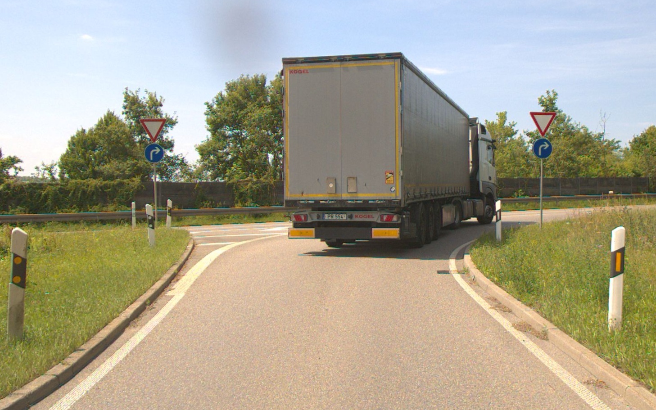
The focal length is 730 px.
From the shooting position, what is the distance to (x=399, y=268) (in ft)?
42.5

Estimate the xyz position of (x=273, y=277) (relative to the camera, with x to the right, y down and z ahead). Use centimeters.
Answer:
(-87, 109, 1175)

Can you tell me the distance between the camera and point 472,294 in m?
9.90

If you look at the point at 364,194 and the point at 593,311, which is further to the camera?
the point at 364,194

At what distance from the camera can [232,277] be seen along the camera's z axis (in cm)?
1164

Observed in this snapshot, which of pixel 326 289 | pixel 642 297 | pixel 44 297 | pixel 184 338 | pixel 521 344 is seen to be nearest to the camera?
pixel 521 344

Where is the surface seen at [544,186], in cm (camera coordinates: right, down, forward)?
(1493, -122, 4934)

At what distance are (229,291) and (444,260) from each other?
528cm

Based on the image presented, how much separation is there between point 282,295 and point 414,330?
288 centimetres

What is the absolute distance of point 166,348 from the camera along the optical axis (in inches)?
276

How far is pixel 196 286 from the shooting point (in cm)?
1077

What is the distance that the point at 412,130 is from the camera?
15.1 meters

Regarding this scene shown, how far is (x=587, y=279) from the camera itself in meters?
9.43

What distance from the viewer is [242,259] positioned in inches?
577

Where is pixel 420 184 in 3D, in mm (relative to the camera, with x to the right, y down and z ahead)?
(2081, -446, 16279)

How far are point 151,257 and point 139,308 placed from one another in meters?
4.67

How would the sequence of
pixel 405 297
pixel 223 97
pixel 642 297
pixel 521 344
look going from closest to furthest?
pixel 521 344, pixel 642 297, pixel 405 297, pixel 223 97

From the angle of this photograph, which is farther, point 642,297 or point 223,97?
point 223,97

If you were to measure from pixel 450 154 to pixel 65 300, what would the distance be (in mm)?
15419

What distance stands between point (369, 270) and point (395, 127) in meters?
3.07

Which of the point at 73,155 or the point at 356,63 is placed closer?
the point at 356,63

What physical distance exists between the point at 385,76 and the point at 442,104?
6.33 meters

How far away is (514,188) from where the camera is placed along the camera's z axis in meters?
48.0
